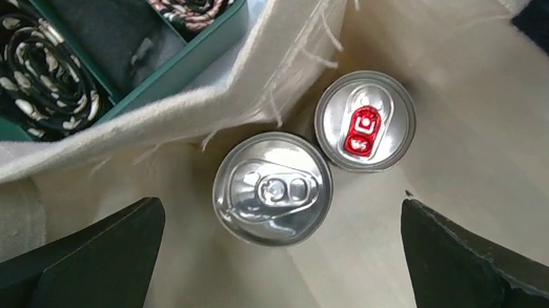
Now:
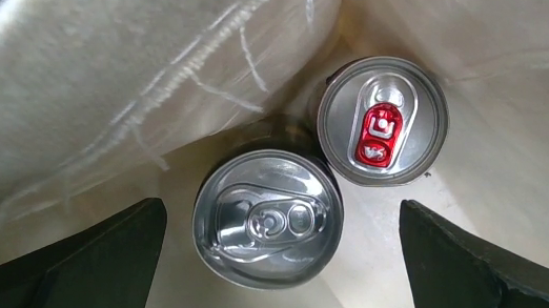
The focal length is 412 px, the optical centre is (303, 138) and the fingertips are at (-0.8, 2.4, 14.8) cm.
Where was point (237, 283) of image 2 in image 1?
[244, 240]
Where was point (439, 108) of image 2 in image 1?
[409, 113]
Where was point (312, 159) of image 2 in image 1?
[310, 143]
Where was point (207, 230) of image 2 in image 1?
[224, 195]
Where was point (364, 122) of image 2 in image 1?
[351, 121]
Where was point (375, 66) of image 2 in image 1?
[361, 79]
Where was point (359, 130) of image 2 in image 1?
[347, 127]
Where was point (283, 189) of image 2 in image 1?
[286, 165]
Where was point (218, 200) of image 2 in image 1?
[235, 170]
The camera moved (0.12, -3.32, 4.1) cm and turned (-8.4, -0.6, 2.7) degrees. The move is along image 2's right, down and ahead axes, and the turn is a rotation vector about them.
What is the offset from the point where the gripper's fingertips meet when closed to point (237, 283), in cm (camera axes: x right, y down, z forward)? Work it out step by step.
Match in image 1: (244, 240)
Lens distortion: small
Without the rotation = (244, 240) rotated by (8.4, 0.6, -2.7) degrees = (253, 180)
Shift in y = 180 - 283 = -103 px
Pixels from centre = 180 - 138 = 42 px
Depth = (focal length * move down - pixels from centre * move ahead) / shift = (412 * (-3.32) - 42 * 4.1) / (-103) = (-1367.84 - 172.2) / (-103) = -1540.04 / (-103) = 15.0 cm
Right of the camera = (x - centre x) * depth / focal length = (237 - 303) * 15.0 / 412 = -2.4 cm
Down from the camera = (y - centre y) * depth / focal length = (283 - 138) * 15.0 / 412 = 5.3 cm
Offset = (right, down, depth) - fingertips = (-2.4, 5.3, 15.0) - (-0.8, 2.4, 14.8) = (-1.6, 2.9, 0.2) cm
Between the fingers? no
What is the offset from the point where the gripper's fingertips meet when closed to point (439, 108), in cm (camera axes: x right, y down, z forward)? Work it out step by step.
Match in image 1: (409, 113)
Lens distortion: small
Without the rotation = (409, 113) rotated by (8.4, 0.6, -2.7) degrees = (413, 46)
Shift in y = 46 - 108 = -62 px
Pixels from centre = 46 - 138 = -92 px
Depth = (focal length * move down - pixels from centre * move ahead) / shift = (412 * (-3.32) - (-92) * 4.1) / (-62) = (-1367.84 - (-377.2)) / (-62) = -990.64 / (-62) = 16.0 cm
Right of the camera = (x - centre x) * depth / focal length = (439 - 303) * 16.0 / 412 = 5.3 cm
Down from the camera = (y - centre y) * depth / focal length = (108 - 138) * 16.0 / 412 = -1.2 cm
Offset = (right, down, depth) - fingertips = (5.3, -1.2, 16.0) - (-0.8, 2.4, 14.8) = (6.1, -3.6, 1.2) cm
Between the fingers? no
